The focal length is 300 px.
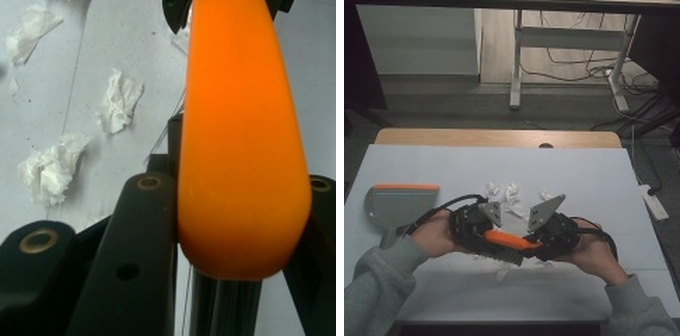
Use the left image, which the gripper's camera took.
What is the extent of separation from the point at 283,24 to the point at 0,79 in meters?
0.20

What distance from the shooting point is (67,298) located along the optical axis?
0.209 feet

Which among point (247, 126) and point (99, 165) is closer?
point (247, 126)

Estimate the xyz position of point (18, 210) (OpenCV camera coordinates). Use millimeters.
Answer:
(-91, 26, 194)

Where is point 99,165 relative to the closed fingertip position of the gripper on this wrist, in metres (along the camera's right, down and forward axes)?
(-0.057, 0.003, 0.092)

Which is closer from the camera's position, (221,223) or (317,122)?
(221,223)

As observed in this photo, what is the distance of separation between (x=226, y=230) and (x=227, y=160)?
0.65 inches

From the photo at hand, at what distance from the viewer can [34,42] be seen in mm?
210

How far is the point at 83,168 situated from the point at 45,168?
0.02m

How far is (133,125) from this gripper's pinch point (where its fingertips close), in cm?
10.6

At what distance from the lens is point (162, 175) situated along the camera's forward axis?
0.09 meters

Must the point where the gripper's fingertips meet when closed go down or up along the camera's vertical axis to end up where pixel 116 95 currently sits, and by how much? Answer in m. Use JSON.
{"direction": "up", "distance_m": 0.042}

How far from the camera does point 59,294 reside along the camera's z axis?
2.35 inches

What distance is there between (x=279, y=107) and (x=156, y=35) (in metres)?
0.16

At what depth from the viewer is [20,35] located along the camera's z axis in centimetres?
20.8

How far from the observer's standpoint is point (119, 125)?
201 millimetres

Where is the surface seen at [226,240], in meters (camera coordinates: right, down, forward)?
(0.013, 0.016, 0.067)

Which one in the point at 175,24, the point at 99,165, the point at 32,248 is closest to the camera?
the point at 32,248

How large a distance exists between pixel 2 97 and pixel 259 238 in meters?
0.20

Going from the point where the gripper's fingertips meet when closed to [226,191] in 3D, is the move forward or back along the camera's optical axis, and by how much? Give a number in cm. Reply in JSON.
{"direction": "back", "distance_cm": 3.8}

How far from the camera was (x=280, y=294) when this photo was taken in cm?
18.7

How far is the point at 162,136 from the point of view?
202 millimetres

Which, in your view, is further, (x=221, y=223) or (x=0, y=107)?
(x=0, y=107)

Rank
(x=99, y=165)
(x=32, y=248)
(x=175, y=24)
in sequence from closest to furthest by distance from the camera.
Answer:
(x=32, y=248)
(x=175, y=24)
(x=99, y=165)

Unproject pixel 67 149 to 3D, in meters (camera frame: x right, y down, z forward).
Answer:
(-0.061, -0.012, 0.194)

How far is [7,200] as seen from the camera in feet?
0.64
